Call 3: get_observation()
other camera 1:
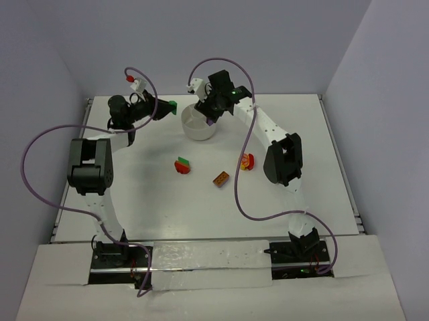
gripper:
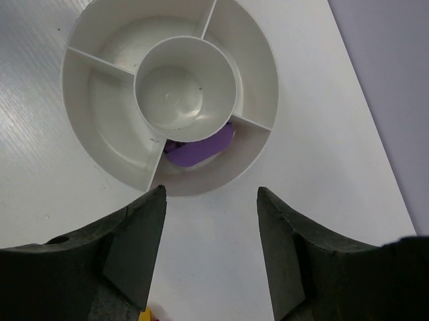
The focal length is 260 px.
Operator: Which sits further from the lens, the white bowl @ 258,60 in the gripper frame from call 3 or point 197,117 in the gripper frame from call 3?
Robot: point 197,117 in the gripper frame from call 3
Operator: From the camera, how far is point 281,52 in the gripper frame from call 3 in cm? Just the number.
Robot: 29.3
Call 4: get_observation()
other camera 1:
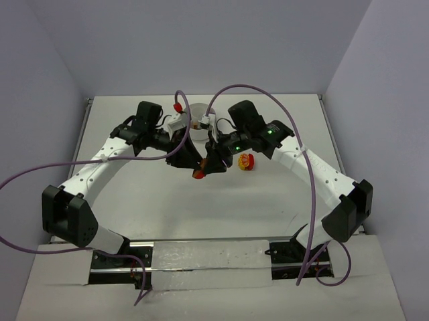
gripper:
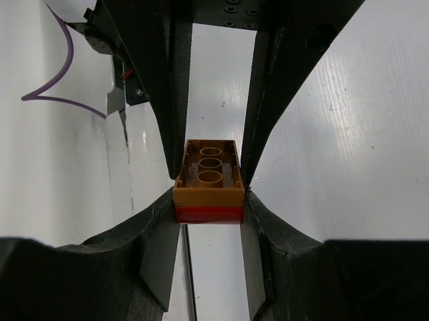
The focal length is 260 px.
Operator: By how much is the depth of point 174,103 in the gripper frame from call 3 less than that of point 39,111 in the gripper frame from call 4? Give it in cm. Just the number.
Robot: 33.1
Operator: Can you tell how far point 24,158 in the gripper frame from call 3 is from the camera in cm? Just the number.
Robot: 24.1
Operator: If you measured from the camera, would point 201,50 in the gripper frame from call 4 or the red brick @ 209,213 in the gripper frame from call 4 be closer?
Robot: red brick @ 209,213 in the gripper frame from call 4
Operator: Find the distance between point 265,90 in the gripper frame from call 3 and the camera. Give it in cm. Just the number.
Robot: 21.5
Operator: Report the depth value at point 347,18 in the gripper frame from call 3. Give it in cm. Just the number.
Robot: 29.3
